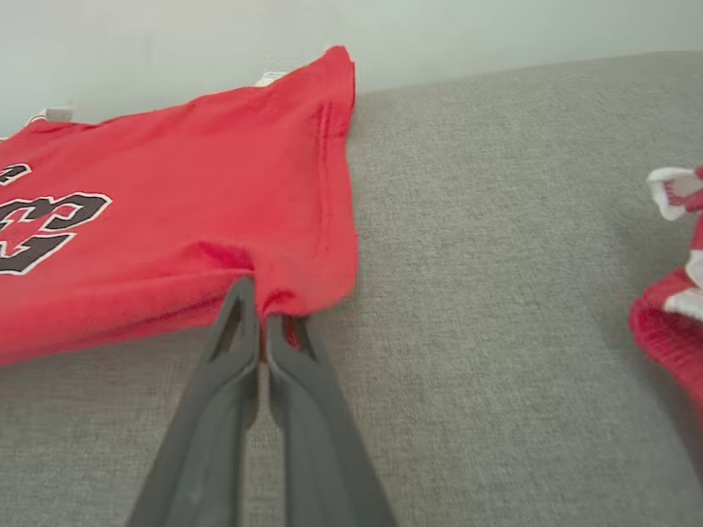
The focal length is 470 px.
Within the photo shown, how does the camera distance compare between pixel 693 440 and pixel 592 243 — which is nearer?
pixel 693 440

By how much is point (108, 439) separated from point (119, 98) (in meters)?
0.40

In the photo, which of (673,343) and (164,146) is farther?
(164,146)

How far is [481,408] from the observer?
0.556 feet

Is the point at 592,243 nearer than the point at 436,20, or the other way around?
the point at 592,243

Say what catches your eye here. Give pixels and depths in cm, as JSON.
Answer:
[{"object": "garment", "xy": [69, 243], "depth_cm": 21.3}]

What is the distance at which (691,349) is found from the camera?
6.12 inches

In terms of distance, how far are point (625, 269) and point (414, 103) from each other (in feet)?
0.55

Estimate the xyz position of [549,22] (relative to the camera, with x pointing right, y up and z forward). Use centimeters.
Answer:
(17.5, 21.6, 44.7)

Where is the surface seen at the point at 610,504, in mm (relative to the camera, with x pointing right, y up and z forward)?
(79, -74, 149)

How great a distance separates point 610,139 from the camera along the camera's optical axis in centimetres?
26.8

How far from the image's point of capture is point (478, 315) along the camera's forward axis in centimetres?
19.4

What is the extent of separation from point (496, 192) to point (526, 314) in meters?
0.07

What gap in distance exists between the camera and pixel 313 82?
1.034ft

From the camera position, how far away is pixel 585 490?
15.2 cm

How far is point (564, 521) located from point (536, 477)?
0.046 feet

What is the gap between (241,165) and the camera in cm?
26.2

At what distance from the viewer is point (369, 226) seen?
0.758 feet
